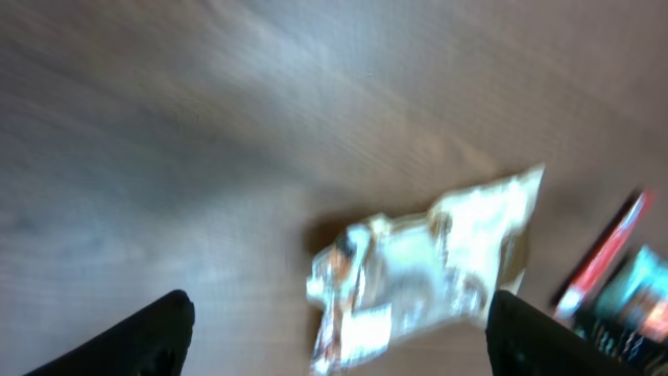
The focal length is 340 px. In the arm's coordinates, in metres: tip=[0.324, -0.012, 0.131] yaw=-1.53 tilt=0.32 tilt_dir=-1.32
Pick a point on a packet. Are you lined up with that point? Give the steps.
Packet: at (409, 273)
Going straight down, the gripper lands at: (266, 161)
Gap right in the picture ≈ 0.104 m
Gap up in the picture ≈ -0.097 m
Picture right, in the arm's axes = (cos(yaw), sin(yaw)) = (cos(-1.53), sin(-1.53)) = (0.041, -0.999)
Picture up, in the arm's axes = (-sin(yaw), cos(yaw)) = (0.999, 0.041)
Move = gap right × picture right + gap up × picture up = 0.104 × (0.041, -0.999) + (-0.097) × (0.999, 0.041) = (-0.093, -0.108) m
Goal = tip + move = (0.324, -0.012) + (-0.093, -0.108) = (0.231, -0.120) m
Length of the move = √((-0.093)² + (-0.108)²) = 0.143 m
Lined up (within 0.02 m)? 0.143 ≥ 0.02, so no
